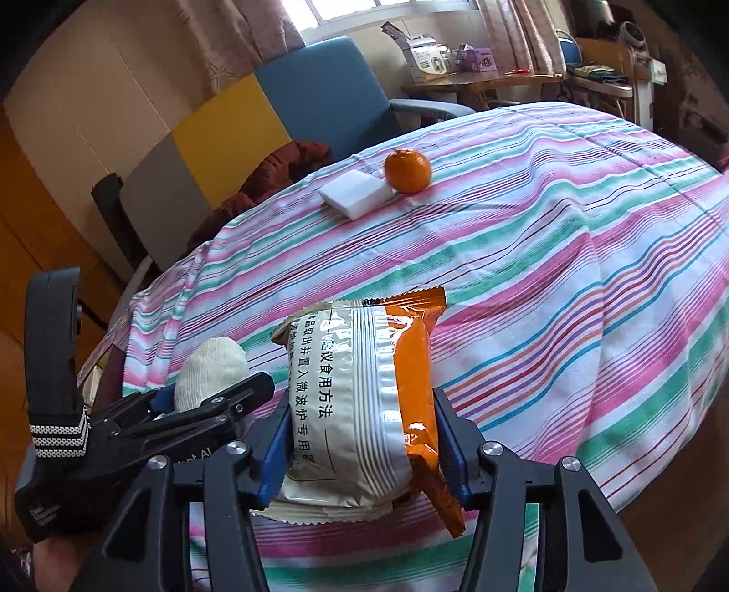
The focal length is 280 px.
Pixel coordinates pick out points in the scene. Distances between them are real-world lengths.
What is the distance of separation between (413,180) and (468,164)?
8.7cm

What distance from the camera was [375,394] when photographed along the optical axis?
9.1cm

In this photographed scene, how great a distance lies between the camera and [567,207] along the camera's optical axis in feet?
0.527

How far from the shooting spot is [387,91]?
93.5 centimetres

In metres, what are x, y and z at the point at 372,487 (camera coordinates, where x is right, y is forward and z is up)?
(0.003, 0.082, -0.057)

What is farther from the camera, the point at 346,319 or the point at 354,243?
the point at 354,243

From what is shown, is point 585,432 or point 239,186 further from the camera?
point 239,186

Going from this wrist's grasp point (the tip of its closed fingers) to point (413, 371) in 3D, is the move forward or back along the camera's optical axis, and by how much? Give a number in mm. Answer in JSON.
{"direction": "back", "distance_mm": 28}

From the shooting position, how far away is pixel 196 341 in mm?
263

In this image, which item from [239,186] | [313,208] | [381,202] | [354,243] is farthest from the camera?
[239,186]

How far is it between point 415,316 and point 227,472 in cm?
9.1

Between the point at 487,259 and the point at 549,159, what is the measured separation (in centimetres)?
17.6

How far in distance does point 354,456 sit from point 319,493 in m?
0.022

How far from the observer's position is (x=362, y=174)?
12.64 inches

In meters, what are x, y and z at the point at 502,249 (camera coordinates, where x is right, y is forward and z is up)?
(0.101, 0.180, 0.050)

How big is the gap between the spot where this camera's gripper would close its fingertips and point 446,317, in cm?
7.2

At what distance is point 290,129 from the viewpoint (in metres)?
0.775

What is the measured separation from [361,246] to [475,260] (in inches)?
4.25

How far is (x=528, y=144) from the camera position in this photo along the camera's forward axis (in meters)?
0.267

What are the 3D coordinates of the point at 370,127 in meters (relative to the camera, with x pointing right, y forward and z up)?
(0.027, 0.814, 0.669)

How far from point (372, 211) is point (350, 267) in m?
0.092

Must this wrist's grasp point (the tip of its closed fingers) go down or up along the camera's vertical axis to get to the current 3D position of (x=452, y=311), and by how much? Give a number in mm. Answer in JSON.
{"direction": "up", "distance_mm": 41}

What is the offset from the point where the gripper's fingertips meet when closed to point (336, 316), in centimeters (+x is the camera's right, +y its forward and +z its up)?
(-1.2, -1.3, 3.8)

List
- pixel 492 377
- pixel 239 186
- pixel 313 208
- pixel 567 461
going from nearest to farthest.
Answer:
pixel 567 461 → pixel 492 377 → pixel 313 208 → pixel 239 186

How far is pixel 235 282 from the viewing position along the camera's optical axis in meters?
0.304

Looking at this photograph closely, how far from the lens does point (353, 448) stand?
0.084 metres
